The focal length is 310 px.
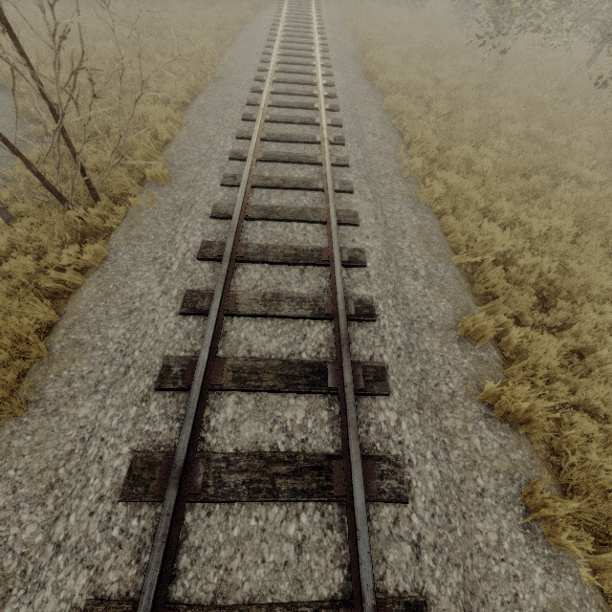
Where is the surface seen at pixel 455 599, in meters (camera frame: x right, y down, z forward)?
(1.16, 2.27, 2.38)

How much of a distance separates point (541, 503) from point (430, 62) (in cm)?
1584

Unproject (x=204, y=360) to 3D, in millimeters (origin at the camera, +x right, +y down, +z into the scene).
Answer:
(-1072, 579, 3221)

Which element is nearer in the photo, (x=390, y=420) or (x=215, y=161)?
(x=390, y=420)

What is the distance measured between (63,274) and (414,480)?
5.31 m

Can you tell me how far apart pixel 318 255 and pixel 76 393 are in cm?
342

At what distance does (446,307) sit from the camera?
440cm

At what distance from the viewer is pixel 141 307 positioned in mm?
4066

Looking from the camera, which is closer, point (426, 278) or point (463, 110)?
point (426, 278)

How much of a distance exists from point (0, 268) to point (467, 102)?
13076 mm

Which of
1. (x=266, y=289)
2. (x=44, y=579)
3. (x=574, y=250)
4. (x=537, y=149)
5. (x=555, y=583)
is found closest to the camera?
(x=44, y=579)

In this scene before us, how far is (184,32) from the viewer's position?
13992mm

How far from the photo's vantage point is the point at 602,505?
3025 mm

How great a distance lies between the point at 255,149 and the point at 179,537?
657cm

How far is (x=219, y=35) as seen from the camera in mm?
13586

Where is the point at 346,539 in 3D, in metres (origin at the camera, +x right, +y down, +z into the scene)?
(0.34, 1.94, 2.54)

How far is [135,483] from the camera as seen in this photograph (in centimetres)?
265

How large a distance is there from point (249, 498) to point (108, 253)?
410 centimetres

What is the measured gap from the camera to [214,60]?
11.3 m

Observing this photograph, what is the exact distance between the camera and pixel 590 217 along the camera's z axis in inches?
243

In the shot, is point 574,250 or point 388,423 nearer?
point 388,423

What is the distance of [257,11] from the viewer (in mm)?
17328

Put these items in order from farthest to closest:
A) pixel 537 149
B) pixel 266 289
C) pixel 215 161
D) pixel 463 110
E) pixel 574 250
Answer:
pixel 463 110 → pixel 537 149 → pixel 215 161 → pixel 574 250 → pixel 266 289
